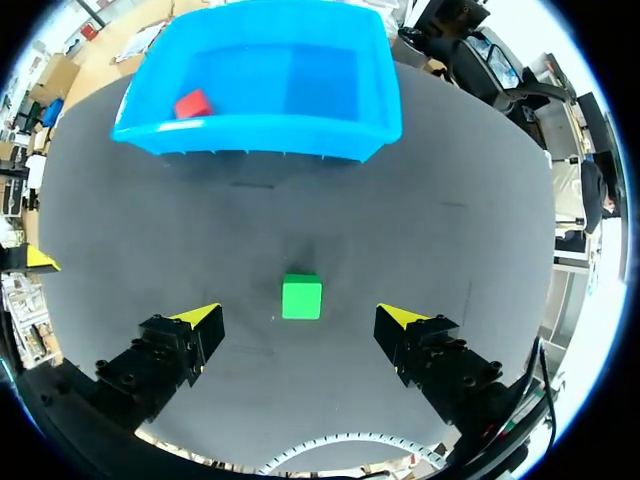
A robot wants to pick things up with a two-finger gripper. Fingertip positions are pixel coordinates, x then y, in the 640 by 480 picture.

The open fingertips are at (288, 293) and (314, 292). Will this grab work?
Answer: No

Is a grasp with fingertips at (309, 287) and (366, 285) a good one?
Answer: No

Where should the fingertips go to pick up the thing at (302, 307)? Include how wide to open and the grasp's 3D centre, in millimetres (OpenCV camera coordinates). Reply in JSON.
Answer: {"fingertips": [[271, 292], [330, 293]], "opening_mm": 49, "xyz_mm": [-5, 50, 172]}

